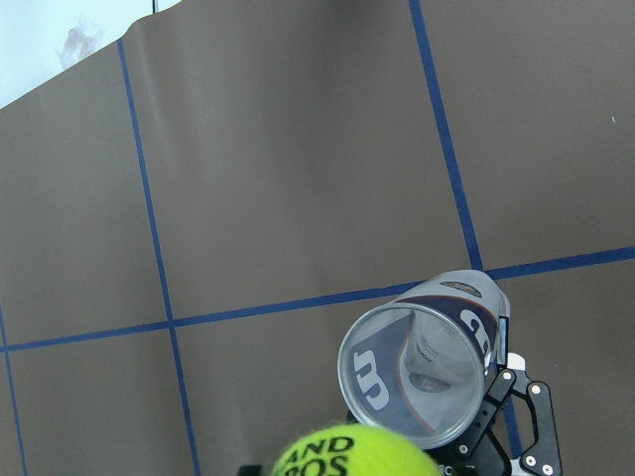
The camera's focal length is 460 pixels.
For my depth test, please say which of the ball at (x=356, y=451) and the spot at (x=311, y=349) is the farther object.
The farther one is the spot at (x=311, y=349).
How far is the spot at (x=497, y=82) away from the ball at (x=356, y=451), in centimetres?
Around 38.5 centimetres.
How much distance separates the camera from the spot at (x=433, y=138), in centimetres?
I'd estimate 44.4 centimetres.
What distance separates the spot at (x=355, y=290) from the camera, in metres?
0.489 metres from the camera.
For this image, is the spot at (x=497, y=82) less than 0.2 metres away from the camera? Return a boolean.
false
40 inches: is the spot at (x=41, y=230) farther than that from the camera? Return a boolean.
false
